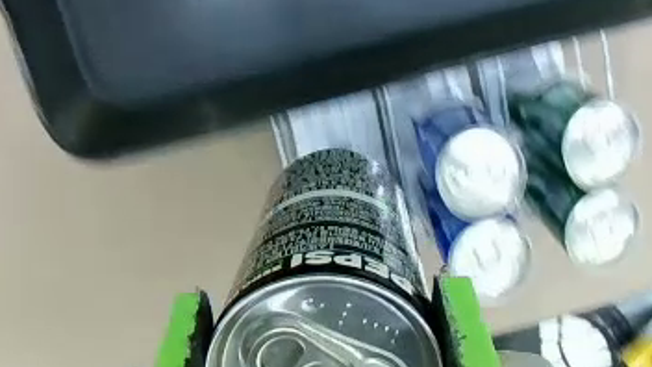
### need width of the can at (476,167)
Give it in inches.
About 2.2 in across.

